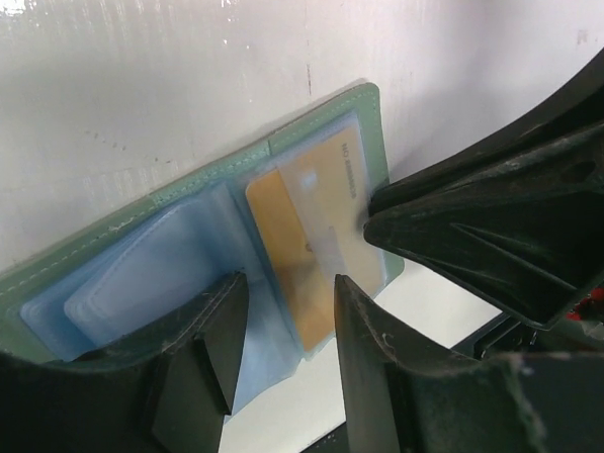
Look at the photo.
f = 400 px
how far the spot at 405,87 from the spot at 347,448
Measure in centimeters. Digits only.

15.1

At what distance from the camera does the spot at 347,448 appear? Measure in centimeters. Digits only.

9.3

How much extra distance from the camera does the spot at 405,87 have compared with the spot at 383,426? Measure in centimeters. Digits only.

12.4

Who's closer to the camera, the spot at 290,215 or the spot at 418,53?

spot at 290,215

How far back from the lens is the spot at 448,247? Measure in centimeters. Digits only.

15.8

